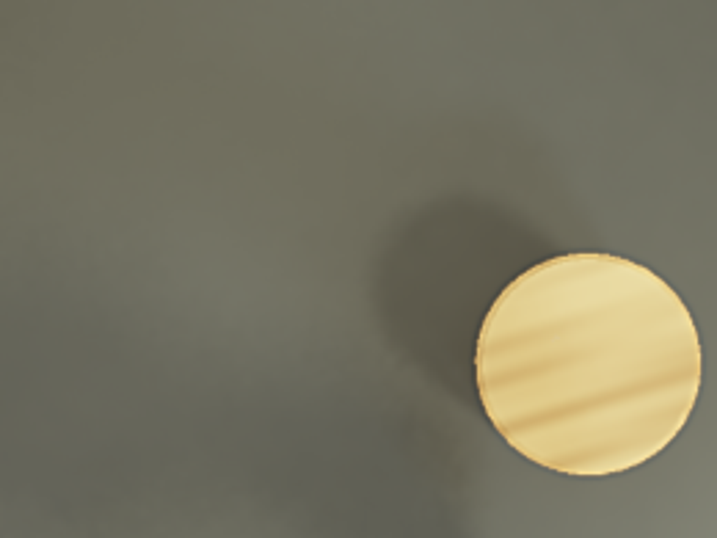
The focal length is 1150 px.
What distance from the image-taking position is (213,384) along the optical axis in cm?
17.2

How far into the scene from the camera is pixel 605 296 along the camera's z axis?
0.444 ft

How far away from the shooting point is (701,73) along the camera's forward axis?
169 mm

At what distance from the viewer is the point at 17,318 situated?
17.7 cm

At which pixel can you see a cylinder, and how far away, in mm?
(588, 362), 134 mm

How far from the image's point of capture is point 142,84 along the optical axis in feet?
0.590
